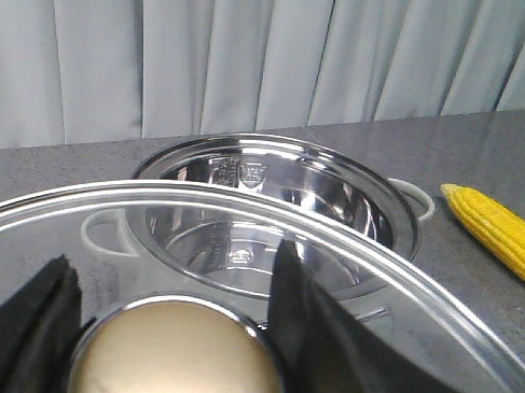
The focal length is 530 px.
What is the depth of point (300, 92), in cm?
84.8
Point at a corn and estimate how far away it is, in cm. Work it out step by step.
Pixel: (499, 228)
Endpoints: (479, 240), (507, 209)
Size in the image = √((507 - 479)² + (240 - 209)²) = 42 px
Actual size ≈ 4.7 cm
Depth = focal length · actual size / size in the image = 530 · 4.7 / 42 = 59.3 cm
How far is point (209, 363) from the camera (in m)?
0.097
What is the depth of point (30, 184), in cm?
68.9
